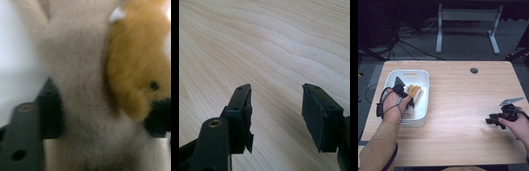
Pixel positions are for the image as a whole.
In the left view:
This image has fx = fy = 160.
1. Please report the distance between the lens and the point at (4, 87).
102 millimeters
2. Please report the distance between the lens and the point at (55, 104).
81 millimeters
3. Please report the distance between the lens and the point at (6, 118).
107 millimeters
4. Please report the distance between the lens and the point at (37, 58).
104 millimeters
